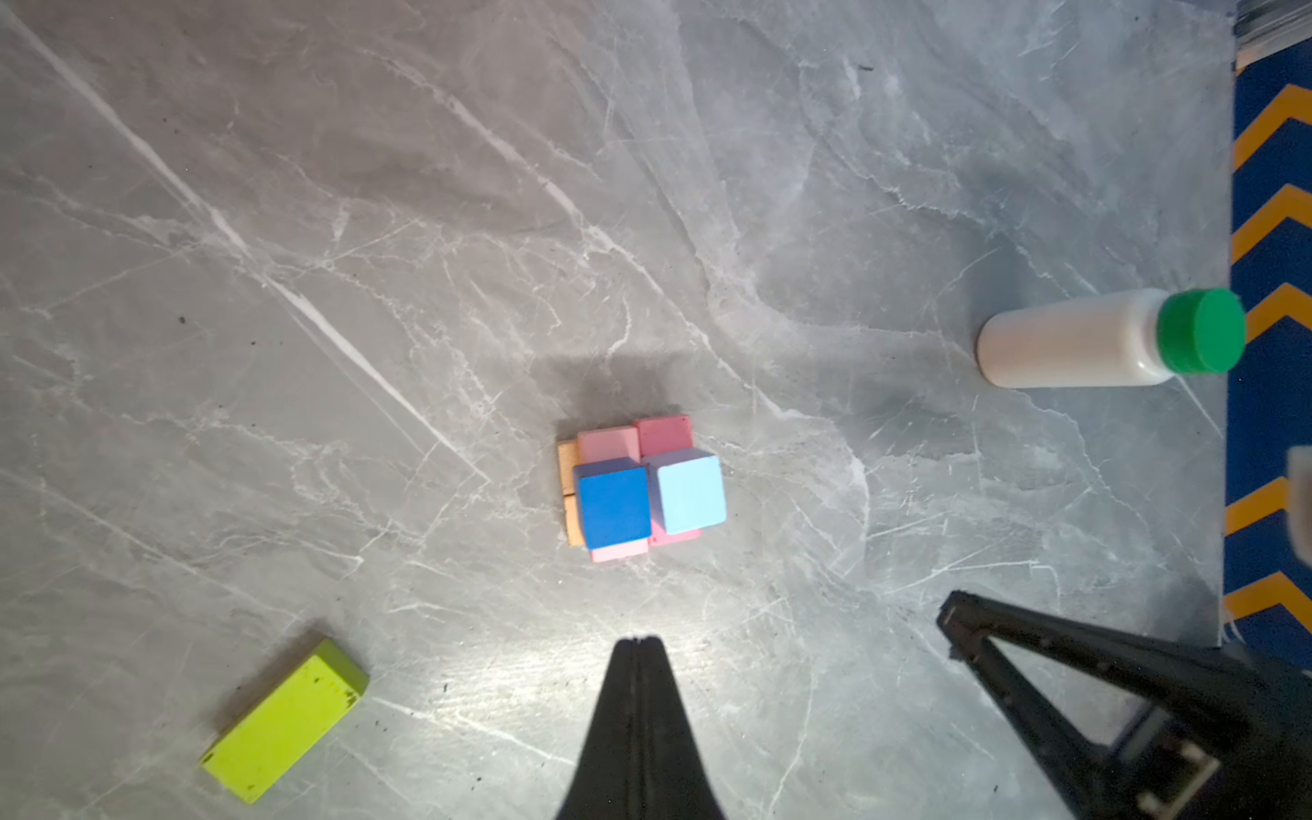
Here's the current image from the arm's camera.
- Camera's view: is rightward or leftward the way to push the lime bar so it ends up touching the light-blue cube at (685, 482)?
- rightward
- To shift a digital zoom from framing the lime bar to framing the light-blue cube at (685, 482), which horizontal direction must the view pan in the image, left or right?
- right
- If detections are sorted by top-left-origin y in descending order, which comes first, the lime bar or the light-blue cube at (685, 482)?
- the lime bar
